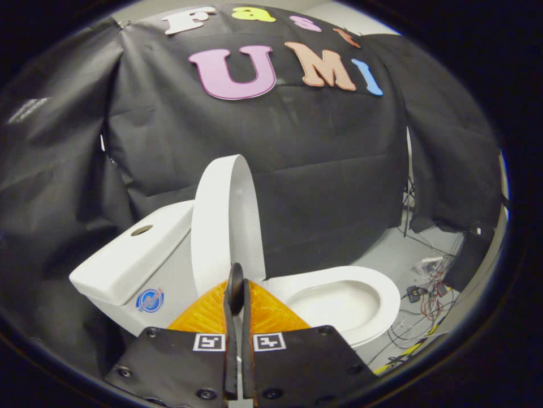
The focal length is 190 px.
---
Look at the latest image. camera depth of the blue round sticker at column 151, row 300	163 mm
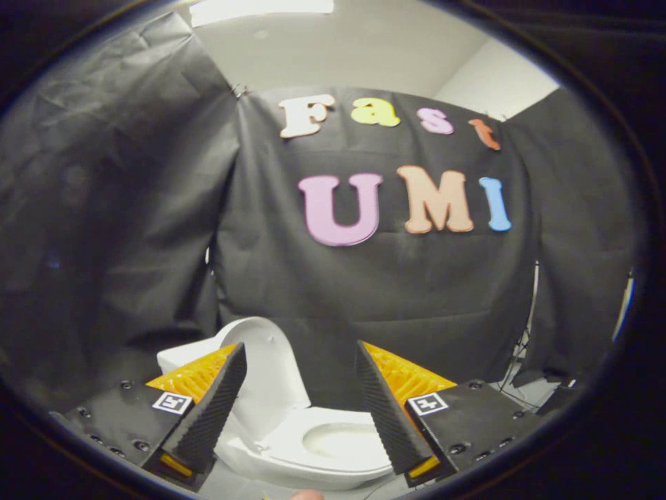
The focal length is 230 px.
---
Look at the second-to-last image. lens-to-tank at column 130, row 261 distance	159 mm
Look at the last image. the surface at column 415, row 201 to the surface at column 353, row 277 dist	409 mm
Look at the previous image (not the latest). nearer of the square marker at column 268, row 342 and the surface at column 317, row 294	the square marker at column 268, row 342
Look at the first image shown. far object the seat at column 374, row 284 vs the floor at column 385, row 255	the floor
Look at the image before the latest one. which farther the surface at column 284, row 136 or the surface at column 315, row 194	the surface at column 315, row 194
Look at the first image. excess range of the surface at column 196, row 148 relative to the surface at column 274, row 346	500 mm
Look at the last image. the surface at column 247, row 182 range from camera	843 mm
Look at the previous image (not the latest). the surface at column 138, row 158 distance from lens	480 mm
